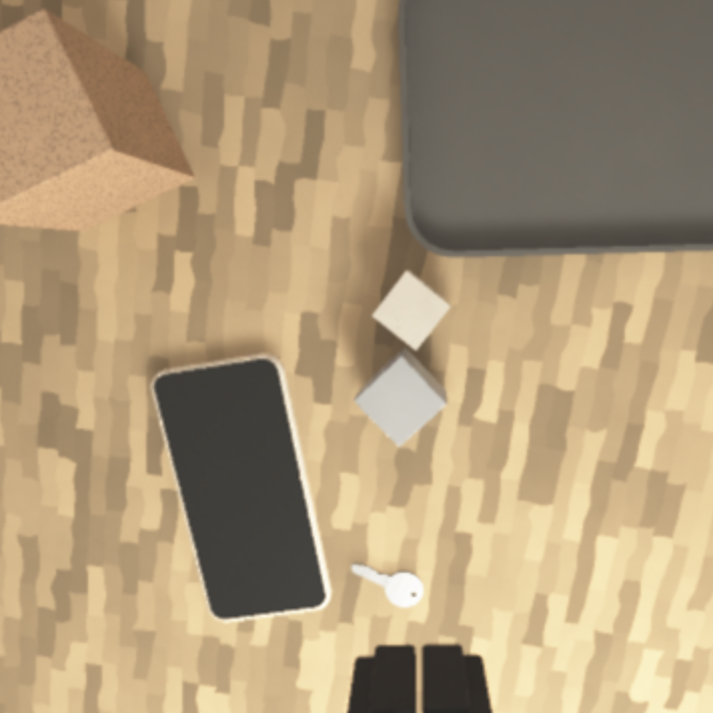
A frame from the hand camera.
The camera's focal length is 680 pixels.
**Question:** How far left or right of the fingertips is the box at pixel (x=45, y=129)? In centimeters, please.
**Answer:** 15.0 centimeters left, roughly.

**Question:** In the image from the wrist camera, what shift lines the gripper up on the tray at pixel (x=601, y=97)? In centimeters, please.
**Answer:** Correction is 9.7 centimeters right and 15.5 centimeters up.

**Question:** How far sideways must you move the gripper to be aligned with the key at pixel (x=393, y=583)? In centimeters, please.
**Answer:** Estimate: 1.4 centimeters left.

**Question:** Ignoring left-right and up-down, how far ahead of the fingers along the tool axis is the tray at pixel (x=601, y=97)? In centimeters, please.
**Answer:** Looks like 28.0 centimeters.

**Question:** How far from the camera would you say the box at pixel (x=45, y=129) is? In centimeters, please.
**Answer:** Its depth is about 27.7 centimeters.

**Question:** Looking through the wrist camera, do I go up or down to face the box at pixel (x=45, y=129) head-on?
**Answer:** Up in the wrist-cam view.

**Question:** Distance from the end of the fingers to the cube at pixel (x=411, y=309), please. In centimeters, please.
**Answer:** Looks like 26.4 centimeters.

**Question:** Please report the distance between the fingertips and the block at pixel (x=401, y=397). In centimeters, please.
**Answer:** roughly 25.4 centimeters

